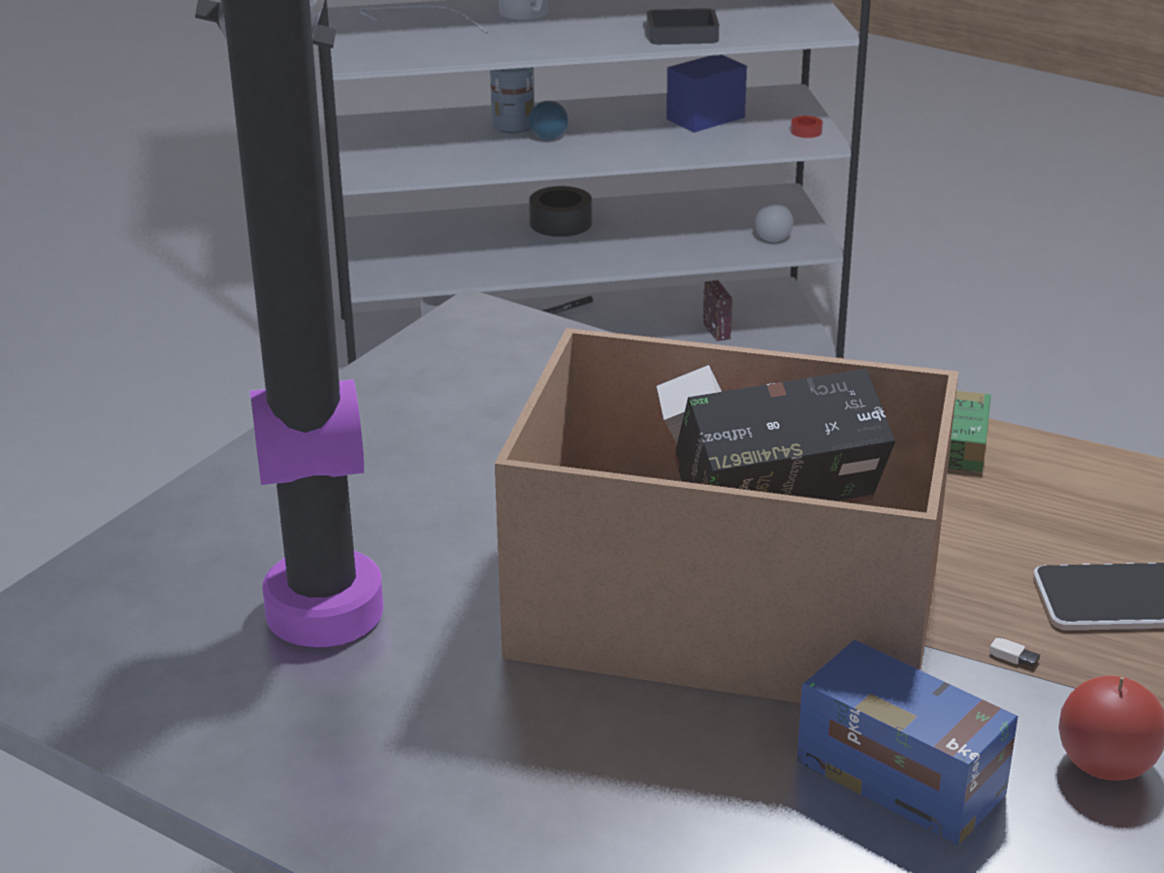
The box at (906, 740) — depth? 1.19 m
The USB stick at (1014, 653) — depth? 1.36 m
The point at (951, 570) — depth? 1.46 m
